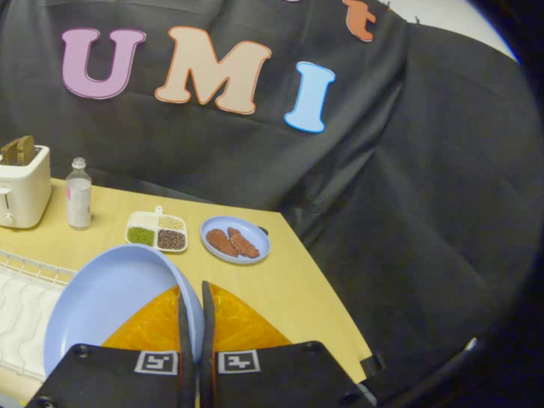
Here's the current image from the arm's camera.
Looking through the camera, the light blue plate near (x=109, y=300) is about 173 mm away.
The estimated depth of the bottle near (x=78, y=193) from the camera is 409 mm.
Measured from the camera, the closer of the toaster near (x=18, y=187) and the bare bench near (x=281, y=285) is the toaster.
The depth of the point at (x=391, y=266) minus the depth of the point at (x=128, y=128) comes out to 159 mm.
The range from the camera to the point at (x=248, y=264) is 590 mm.
The distance of the point at (x=248, y=264) from the bottle near (x=78, y=193) is about 448 mm.
The distance from the camera to the point at (x=261, y=268) comes out to 596 mm.
